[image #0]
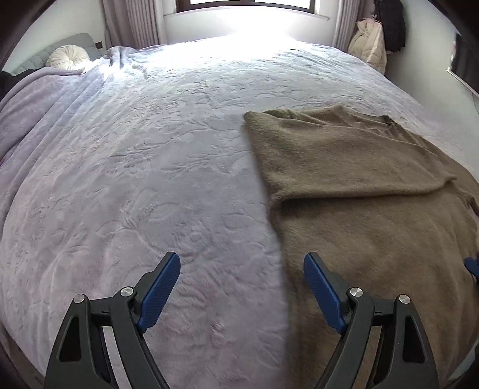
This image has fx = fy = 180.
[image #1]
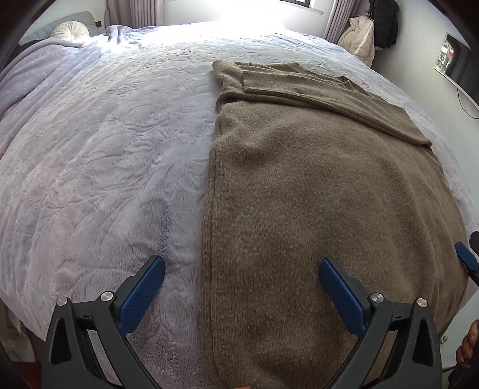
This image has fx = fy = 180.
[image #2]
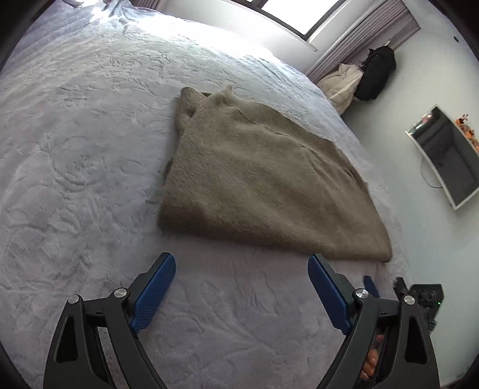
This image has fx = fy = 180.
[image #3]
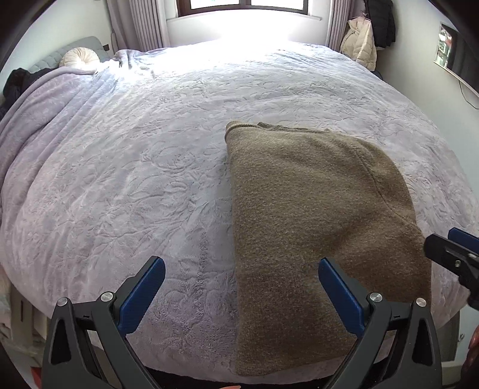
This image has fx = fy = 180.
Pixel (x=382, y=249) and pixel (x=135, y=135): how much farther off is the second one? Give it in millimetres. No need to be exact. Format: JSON {"estimate_mm": 205}
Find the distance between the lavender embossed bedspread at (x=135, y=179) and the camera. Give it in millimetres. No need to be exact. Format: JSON {"estimate_mm": 253}
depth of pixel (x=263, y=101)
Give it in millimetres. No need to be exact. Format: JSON {"estimate_mm": 373}
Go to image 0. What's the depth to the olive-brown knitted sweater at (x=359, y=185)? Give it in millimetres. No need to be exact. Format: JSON {"estimate_mm": 164}
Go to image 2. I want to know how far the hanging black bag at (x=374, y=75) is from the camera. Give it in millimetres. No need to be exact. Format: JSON {"estimate_mm": 1062}
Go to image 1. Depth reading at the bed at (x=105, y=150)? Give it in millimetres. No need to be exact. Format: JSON {"estimate_mm": 154}
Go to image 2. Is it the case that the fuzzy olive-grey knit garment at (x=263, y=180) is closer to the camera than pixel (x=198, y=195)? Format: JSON {"estimate": false}
